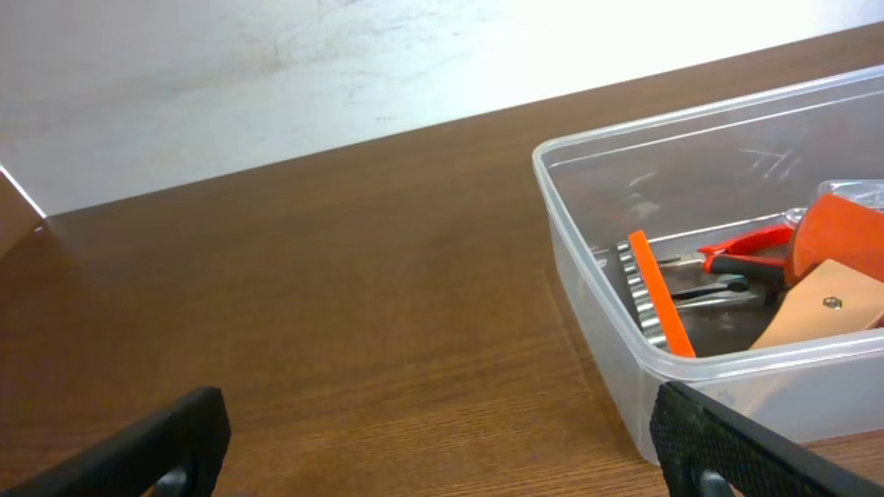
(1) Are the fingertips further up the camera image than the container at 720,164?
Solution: no
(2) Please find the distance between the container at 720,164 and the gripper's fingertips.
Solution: 0.299 m
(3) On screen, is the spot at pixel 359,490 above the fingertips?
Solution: no
